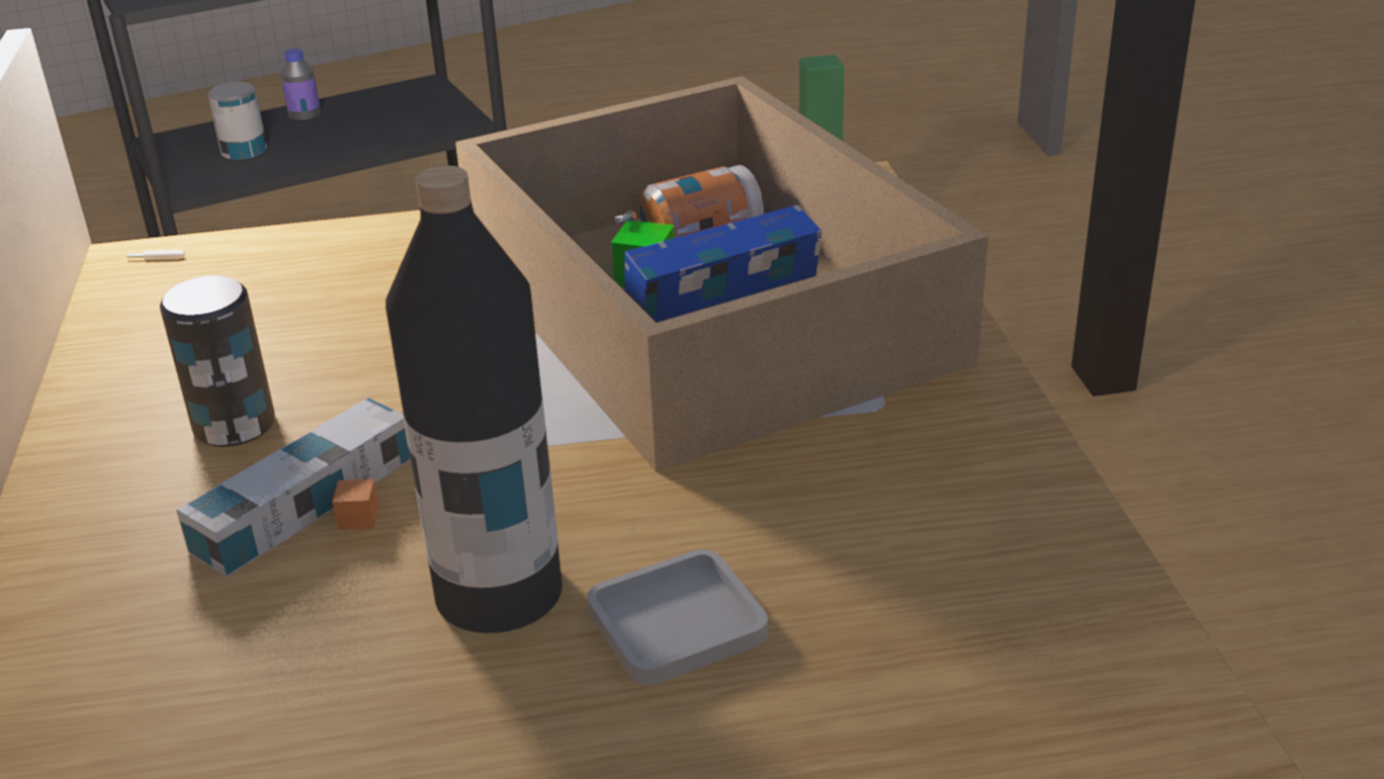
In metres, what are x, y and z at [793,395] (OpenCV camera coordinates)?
(0.079, 0.005, 1.172)

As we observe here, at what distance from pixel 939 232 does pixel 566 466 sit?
1.175 ft

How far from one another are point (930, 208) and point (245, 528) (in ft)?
1.943

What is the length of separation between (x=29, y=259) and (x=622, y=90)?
122.03 inches

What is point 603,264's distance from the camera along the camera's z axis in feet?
4.649

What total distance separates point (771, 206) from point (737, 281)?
9.82 inches

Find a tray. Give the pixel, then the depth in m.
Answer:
(676, 616), 1.001 m

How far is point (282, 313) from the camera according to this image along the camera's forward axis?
136.6 centimetres

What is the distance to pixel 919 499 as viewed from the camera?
110.3cm

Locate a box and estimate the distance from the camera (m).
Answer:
[723,263], 1.230 m

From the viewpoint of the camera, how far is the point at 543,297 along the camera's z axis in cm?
127.3

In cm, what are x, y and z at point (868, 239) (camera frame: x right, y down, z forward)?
(15.6, -13.2, 133.0)

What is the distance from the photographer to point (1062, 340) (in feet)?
10.082

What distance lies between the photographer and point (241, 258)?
1.460 m

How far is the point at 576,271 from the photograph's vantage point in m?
1.176

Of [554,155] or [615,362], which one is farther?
[554,155]

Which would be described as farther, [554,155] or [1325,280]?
[1325,280]

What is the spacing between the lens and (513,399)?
0.912 meters

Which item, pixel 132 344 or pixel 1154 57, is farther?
pixel 1154 57
